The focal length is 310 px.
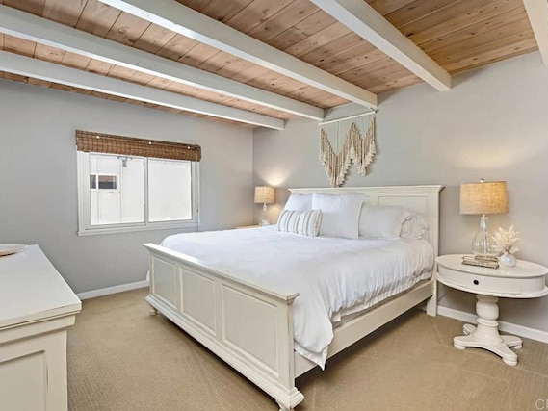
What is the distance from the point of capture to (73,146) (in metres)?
3.57

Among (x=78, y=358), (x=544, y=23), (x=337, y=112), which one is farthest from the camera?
(x=337, y=112)

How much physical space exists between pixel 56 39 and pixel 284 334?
2353mm

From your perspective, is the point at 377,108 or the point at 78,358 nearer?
the point at 78,358

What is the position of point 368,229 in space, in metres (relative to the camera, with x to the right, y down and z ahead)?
(0.94, 0.24, 3.05)

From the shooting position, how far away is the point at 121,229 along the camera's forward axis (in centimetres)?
394

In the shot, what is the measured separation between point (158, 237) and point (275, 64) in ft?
9.49

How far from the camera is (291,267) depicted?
75.6 inches

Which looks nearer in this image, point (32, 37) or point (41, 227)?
point (32, 37)

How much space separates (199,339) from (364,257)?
136 cm

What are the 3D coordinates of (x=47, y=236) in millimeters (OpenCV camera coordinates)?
(-2481, 338, 3417)

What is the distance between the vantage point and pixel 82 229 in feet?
11.9

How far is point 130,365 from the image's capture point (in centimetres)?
222

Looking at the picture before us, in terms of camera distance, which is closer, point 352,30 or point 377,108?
point 352,30

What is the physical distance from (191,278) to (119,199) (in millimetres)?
2141

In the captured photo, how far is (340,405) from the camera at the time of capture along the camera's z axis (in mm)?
1751

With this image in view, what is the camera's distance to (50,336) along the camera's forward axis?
0.90 metres

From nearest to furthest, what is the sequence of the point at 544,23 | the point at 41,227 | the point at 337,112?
1. the point at 544,23
2. the point at 41,227
3. the point at 337,112

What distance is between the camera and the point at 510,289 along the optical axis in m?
2.14

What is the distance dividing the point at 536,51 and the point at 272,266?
2.76 metres

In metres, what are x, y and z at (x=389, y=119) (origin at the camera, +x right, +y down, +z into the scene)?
(1.31, -0.97, 3.48)

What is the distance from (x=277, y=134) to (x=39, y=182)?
10.2 feet

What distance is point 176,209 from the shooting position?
14.8 feet
